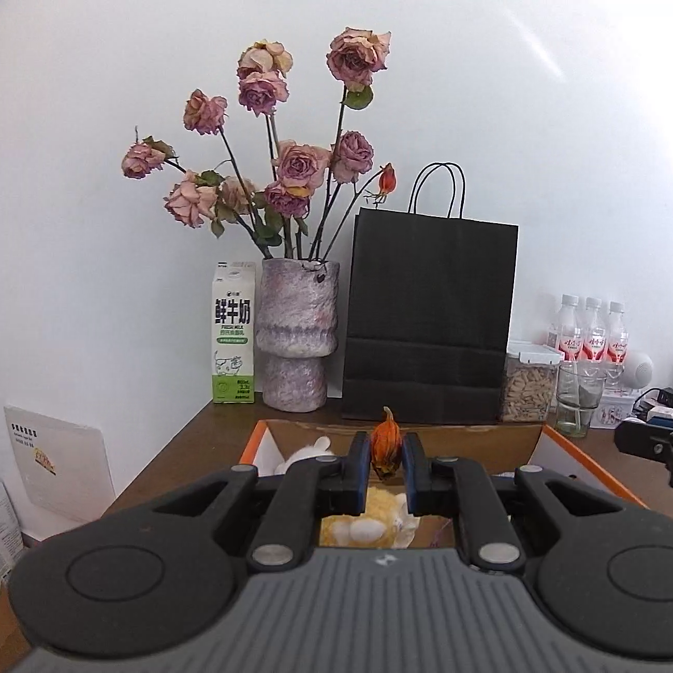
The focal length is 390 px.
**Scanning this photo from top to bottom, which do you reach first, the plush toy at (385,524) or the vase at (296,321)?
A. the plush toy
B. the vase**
B

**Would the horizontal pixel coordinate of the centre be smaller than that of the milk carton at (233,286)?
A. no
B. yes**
A

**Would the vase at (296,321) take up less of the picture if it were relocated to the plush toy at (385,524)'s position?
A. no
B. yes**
A

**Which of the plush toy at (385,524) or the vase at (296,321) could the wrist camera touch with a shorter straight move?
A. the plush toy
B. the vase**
A

